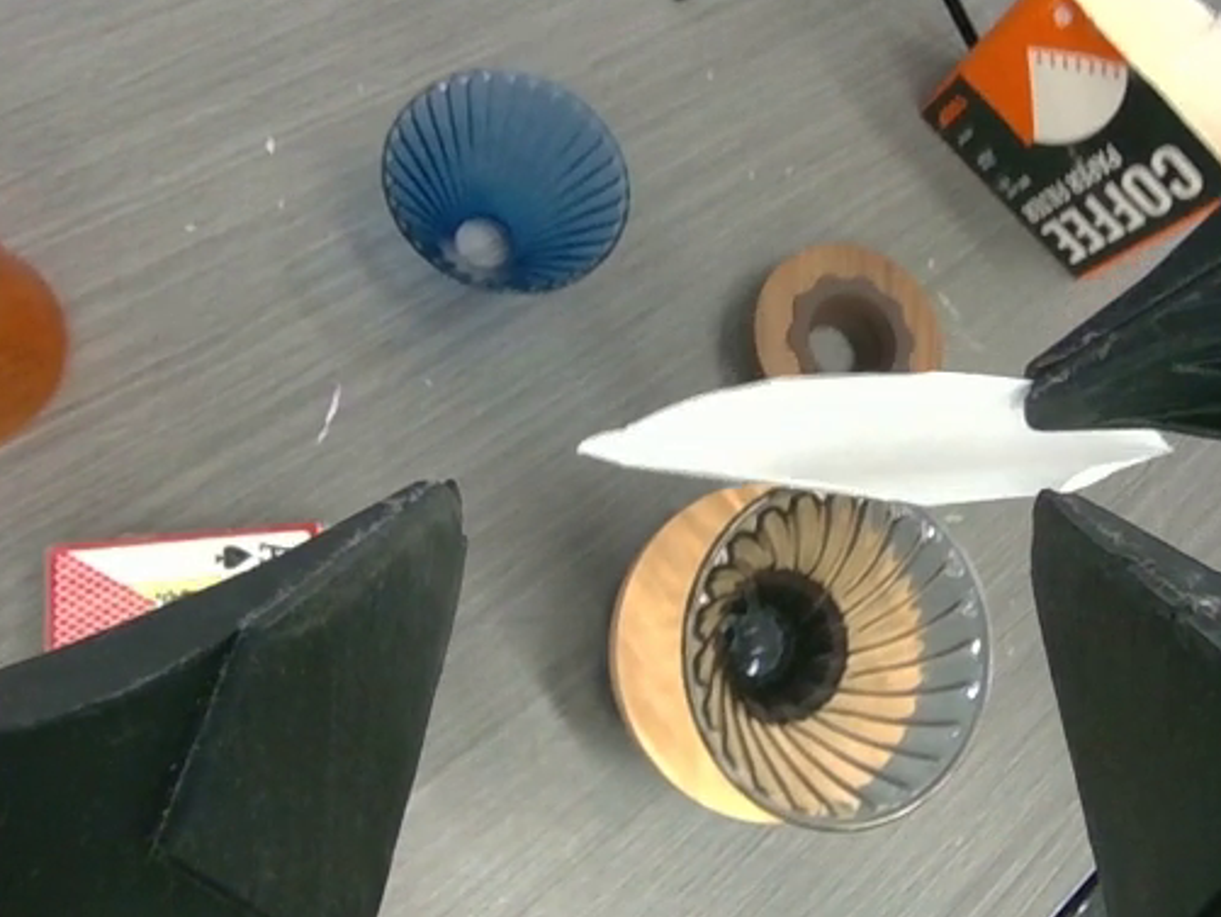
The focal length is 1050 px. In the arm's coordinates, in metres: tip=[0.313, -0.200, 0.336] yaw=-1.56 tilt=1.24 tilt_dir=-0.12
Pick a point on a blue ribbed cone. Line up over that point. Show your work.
Blue ribbed cone: pixel (507, 188)
Going straight down, the gripper lands at: (482, 666)
Gap right in the picture ≈ -0.010 m, after correcting for the viewing angle (in raw pixels, the point is right of the landing spot)
Gap up in the picture ≈ 0.200 m
Picture right, in the arm's axes = (cos(yaw), sin(yaw)) = (cos(-1.56), sin(-1.56)) = (0.011, -1.000)
Picture up, in the arm's axes = (-sin(yaw), cos(yaw)) = (1.000, 0.011)
Move = gap right × picture right + gap up × picture up = -0.010 × (0.011, -1.000) + 0.200 × (1.000, 0.011) = (0.200, 0.012) m
Goal = tip + move = (0.313, -0.200) + (0.200, 0.012) = (0.513, -0.188) m
Distance to move = √(0.200² + 0.012²) = 0.200 m
Lined up to begin with (within 0.02 m)? 0.200 ≥ 0.02, so no
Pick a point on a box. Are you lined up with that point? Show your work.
Box: pixel (1107, 110)
Going straight down, the gripper lands at: (482, 666)
Gap right in the picture ≈ 0.261 m
Gap up in the picture ≈ 0.257 m
Picture right, in the arm's axes = (cos(yaw), sin(yaw)) = (cos(-1.56), sin(-1.56)) = (0.011, -1.000)
Picture up, in the arm's axes = (-sin(yaw), cos(yaw)) = (1.000, 0.011)
Move = gap right × picture right + gap up × picture up = 0.261 × (0.011, -1.000) + 0.257 × (1.000, 0.011) = (0.260, -0.258) m
Goal = tip + move = (0.313, -0.200) + (0.260, -0.258) = (0.573, -0.458) m
Distance to move = √(0.260² + (-0.258)²) = 0.366 m
Lined up (within 0.02 m)? 0.366 ≥ 0.02, so no
